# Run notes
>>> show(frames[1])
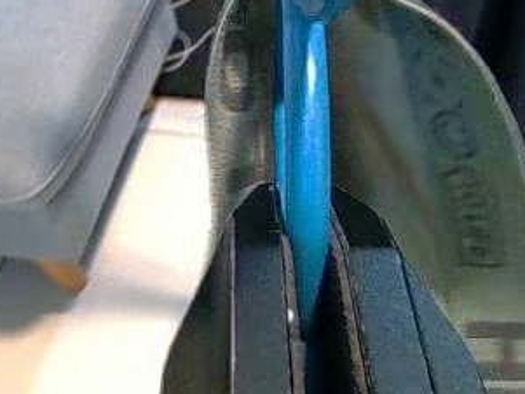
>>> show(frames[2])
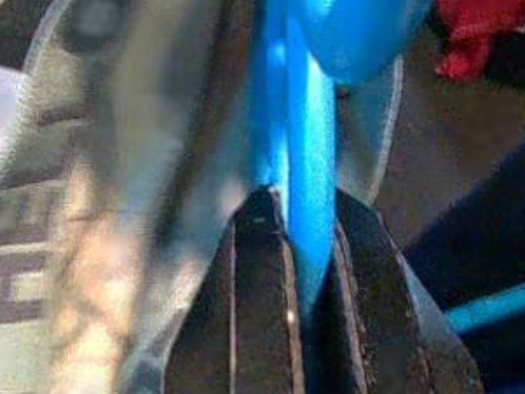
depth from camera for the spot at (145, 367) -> Seen from the camera, the spot at (145, 367) lies at a depth of 5.1 inches.
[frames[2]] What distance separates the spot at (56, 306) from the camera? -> The picture puts the spot at (56, 306) at a depth of 4.9 inches.
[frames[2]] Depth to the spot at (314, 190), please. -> The spot at (314, 190) is at a depth of 3.3 inches.
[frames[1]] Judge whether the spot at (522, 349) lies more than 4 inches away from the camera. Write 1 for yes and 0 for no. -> 1
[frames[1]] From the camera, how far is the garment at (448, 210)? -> From where the picture was taken, the garment at (448, 210) is about 5.0 inches away.
